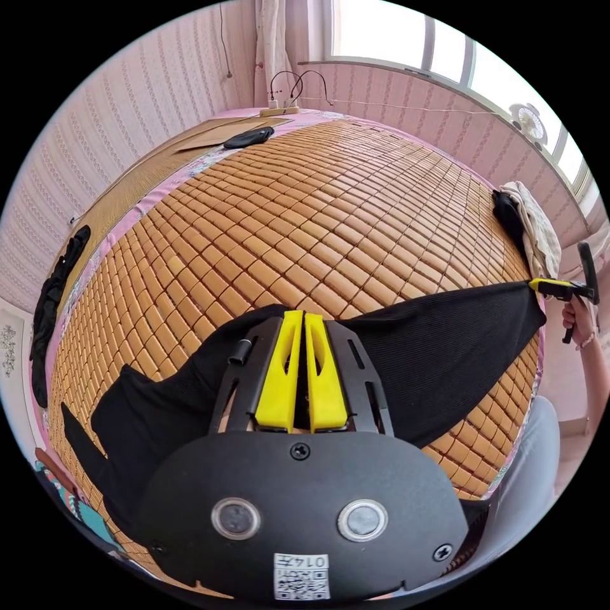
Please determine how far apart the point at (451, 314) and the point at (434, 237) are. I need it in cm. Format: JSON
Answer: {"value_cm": 13.0}
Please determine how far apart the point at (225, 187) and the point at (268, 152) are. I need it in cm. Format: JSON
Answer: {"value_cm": 17.4}
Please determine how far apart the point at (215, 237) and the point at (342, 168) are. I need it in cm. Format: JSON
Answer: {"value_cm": 27.6}
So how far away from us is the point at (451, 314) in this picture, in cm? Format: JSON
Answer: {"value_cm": 16.7}
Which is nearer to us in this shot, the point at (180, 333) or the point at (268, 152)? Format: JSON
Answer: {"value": "point at (180, 333)"}
